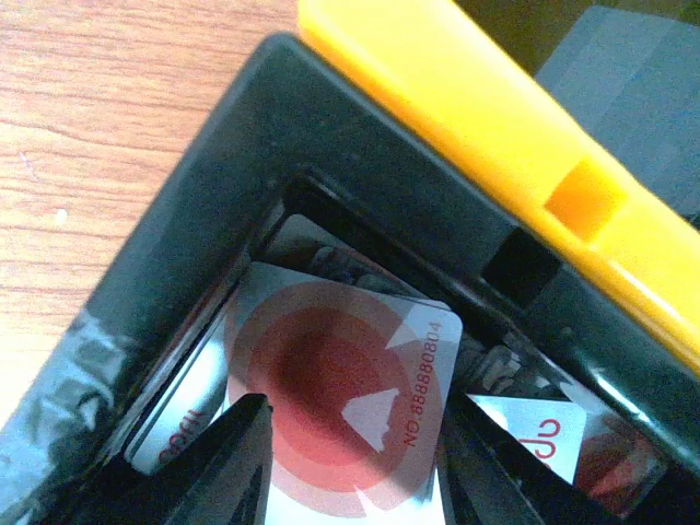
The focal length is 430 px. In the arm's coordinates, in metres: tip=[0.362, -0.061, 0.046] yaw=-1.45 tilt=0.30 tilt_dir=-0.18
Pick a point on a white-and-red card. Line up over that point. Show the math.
White-and-red card: pixel (351, 363)
Where the gripper would land: (350, 410)
Offset right in the picture ≈ 0.000 m
Offset up in the picture ≈ 0.010 m
Picture right, in the arm's axes = (cos(yaw), sin(yaw)) = (cos(-1.45), sin(-1.45)) = (0.121, -0.993)
Picture up, in the arm's axes = (-sin(yaw), cos(yaw)) = (0.993, 0.121)
Move = offset right * picture right + offset up * picture up = 0.000 * (0.121, -0.993) + 0.010 * (0.993, 0.121) = (0.010, 0.001) m
Goal = tip + move = (0.362, -0.061) + (0.010, 0.001) = (0.372, -0.060) m
Distance to move = sqrt(0.010^2 + 0.001^2) = 0.010 m
Lined up to begin with (within 0.02 m)? 0.010 < 0.02, so yes
